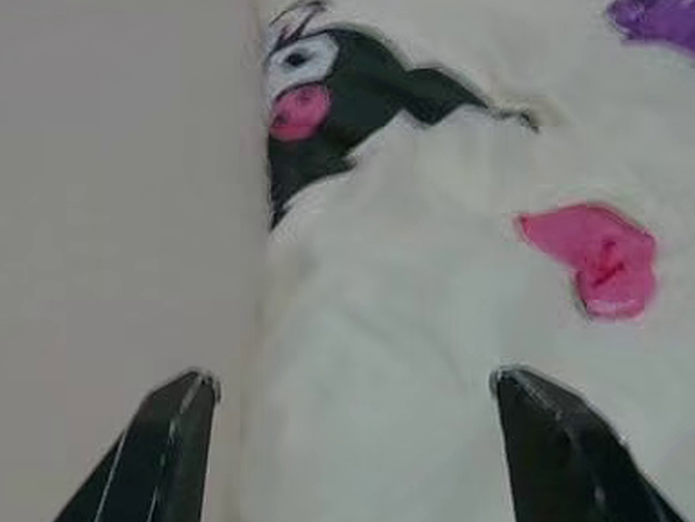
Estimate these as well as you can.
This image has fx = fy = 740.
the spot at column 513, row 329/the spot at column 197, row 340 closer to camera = spot at column 513, row 329
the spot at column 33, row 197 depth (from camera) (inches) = 19
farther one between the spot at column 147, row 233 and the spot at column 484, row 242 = spot at column 147, row 233
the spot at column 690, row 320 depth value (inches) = 12
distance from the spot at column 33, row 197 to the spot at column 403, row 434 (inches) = 14
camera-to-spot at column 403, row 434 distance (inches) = 9
